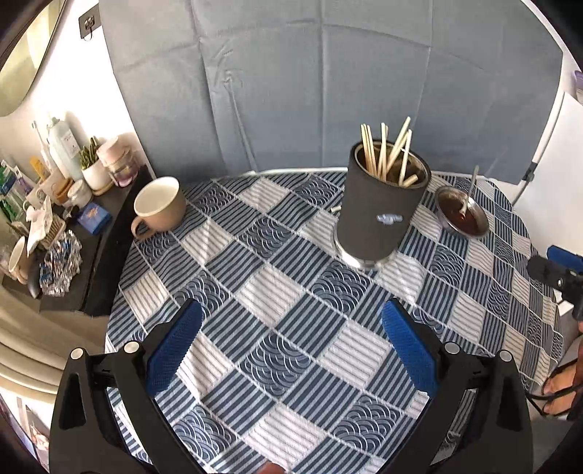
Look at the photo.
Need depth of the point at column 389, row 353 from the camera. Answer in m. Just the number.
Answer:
0.256
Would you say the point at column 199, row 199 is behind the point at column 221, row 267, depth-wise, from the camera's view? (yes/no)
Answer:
yes
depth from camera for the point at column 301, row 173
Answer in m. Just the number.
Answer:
0.479
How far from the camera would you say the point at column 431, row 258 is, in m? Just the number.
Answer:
0.343
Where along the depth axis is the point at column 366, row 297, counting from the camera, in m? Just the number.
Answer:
0.308
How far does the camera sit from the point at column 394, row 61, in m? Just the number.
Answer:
0.270
